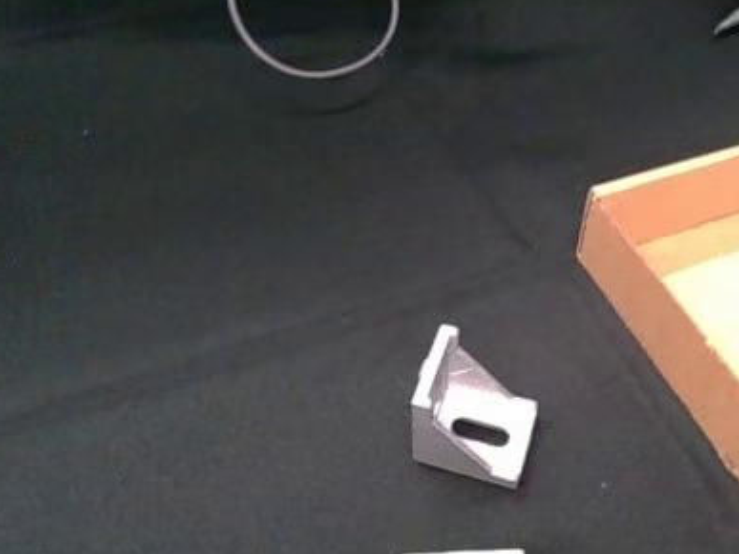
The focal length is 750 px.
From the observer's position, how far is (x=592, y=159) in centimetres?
38.4

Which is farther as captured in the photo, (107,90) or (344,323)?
(107,90)

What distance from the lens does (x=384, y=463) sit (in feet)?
0.89

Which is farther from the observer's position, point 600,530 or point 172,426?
point 172,426

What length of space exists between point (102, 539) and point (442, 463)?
11.7 cm

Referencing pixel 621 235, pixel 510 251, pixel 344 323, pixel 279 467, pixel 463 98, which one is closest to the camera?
pixel 279 467

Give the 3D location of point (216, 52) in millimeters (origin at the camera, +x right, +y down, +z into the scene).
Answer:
(-85, -126, 451)

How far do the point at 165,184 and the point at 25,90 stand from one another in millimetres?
112

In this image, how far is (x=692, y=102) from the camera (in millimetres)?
416

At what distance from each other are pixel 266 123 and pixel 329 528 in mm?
228

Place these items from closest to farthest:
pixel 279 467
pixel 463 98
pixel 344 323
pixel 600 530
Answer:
pixel 600 530, pixel 279 467, pixel 344 323, pixel 463 98

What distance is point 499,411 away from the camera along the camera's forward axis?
27.4 centimetres

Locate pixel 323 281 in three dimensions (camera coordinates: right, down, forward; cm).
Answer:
(-1.9, 0.2, 33.1)

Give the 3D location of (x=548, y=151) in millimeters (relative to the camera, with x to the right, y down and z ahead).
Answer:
(93, -65, 388)

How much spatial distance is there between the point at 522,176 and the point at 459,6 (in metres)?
0.16

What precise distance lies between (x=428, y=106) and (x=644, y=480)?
0.24 m

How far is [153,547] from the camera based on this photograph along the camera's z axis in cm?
25.4

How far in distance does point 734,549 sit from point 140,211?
0.29 metres

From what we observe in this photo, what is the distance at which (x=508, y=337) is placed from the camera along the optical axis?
0.31m

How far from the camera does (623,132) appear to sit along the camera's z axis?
39.9cm

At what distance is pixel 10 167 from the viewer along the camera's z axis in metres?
0.39

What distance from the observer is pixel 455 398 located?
0.28 m

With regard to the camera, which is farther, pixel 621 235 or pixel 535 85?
pixel 535 85
